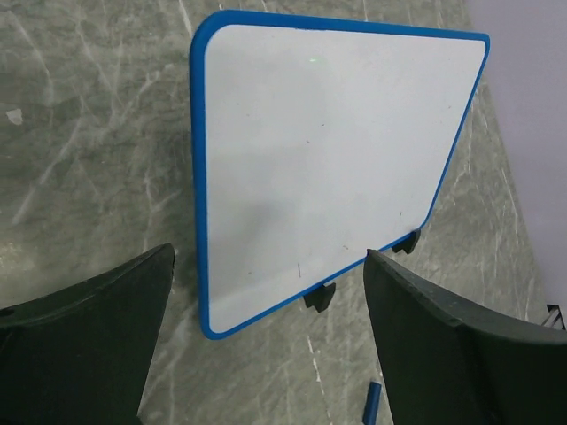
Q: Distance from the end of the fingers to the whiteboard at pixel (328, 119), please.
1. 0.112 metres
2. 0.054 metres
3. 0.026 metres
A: 1
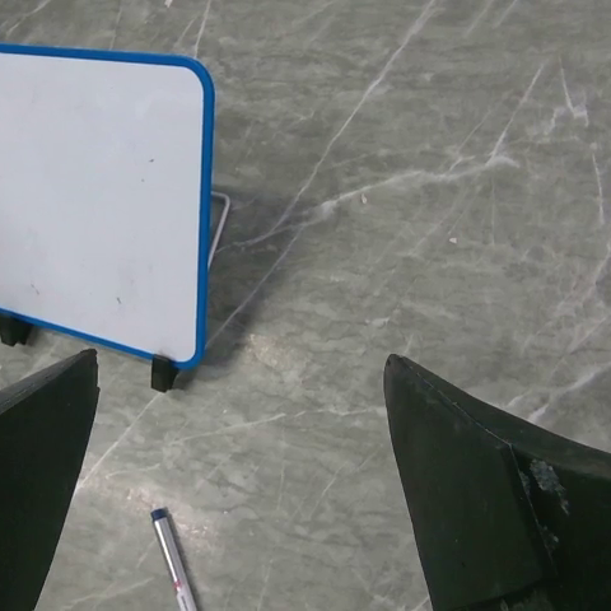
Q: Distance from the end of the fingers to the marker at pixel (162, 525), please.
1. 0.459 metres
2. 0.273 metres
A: 2
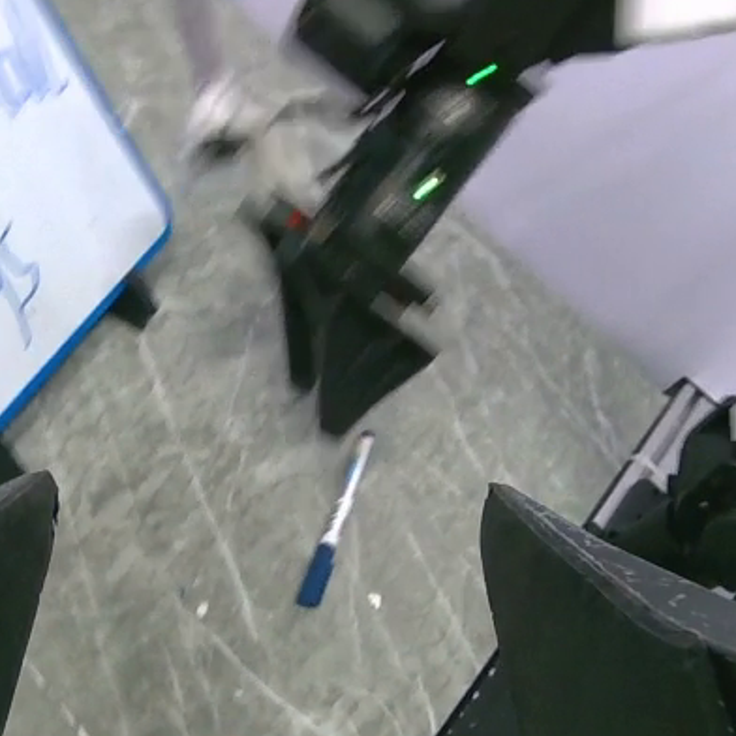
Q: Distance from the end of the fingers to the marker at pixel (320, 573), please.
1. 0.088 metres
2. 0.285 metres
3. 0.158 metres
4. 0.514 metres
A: 2
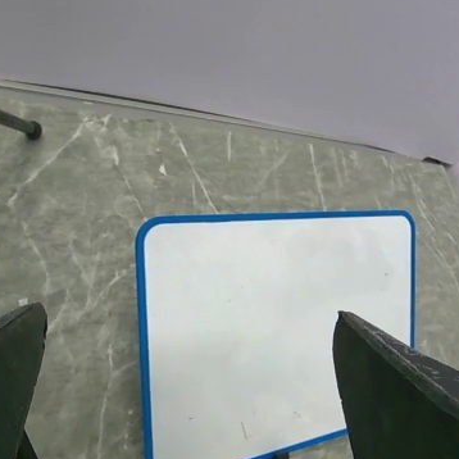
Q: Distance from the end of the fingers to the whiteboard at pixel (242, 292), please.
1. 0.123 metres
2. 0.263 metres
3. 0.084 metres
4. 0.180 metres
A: 2
